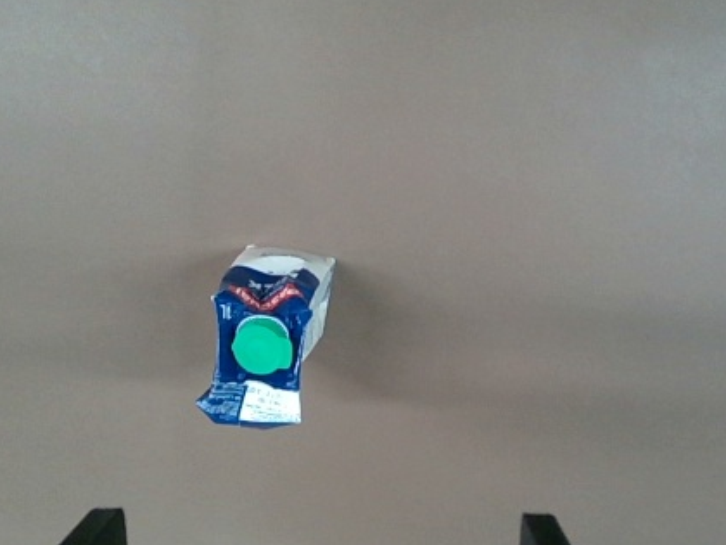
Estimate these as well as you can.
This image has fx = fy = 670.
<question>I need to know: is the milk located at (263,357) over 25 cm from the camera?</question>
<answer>yes</answer>
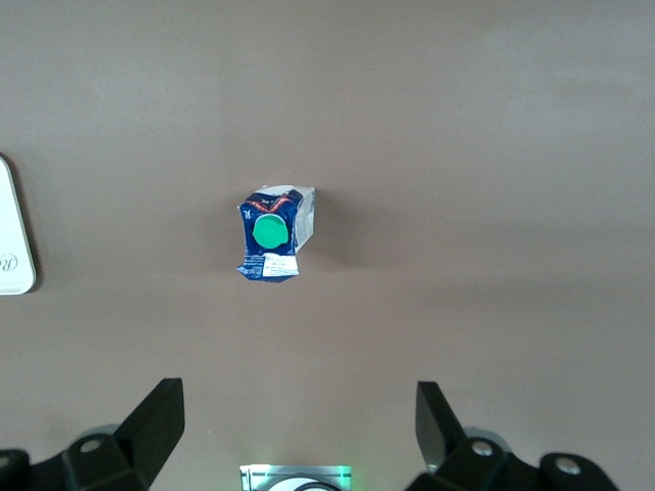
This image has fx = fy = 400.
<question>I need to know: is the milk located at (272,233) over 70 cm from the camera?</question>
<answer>no</answer>
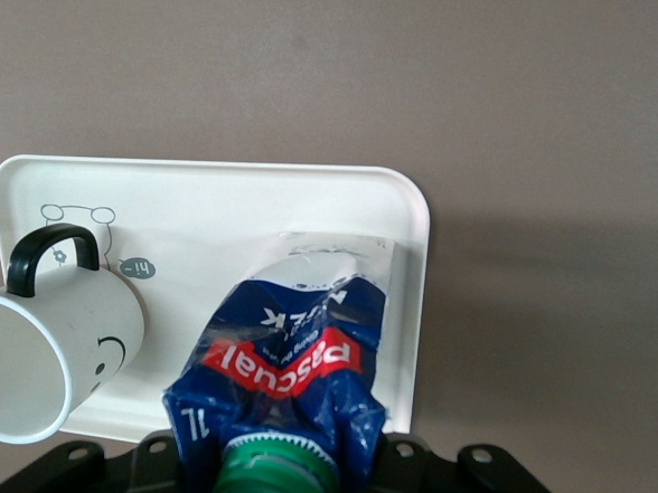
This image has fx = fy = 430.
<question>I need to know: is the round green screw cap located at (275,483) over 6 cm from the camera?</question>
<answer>yes</answer>
